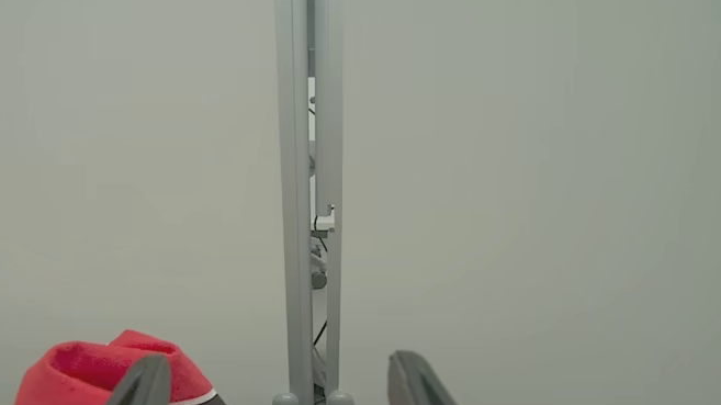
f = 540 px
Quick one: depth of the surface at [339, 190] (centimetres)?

Roughly 69.2 centimetres from the viewpoint.

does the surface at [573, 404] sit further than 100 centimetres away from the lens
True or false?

False.

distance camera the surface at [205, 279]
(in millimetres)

684 millimetres from the camera.

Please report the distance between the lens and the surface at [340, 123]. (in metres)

Close to 0.683 metres.

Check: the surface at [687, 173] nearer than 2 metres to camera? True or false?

True.

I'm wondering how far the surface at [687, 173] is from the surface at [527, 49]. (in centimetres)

It comes to 23.5 centimetres.

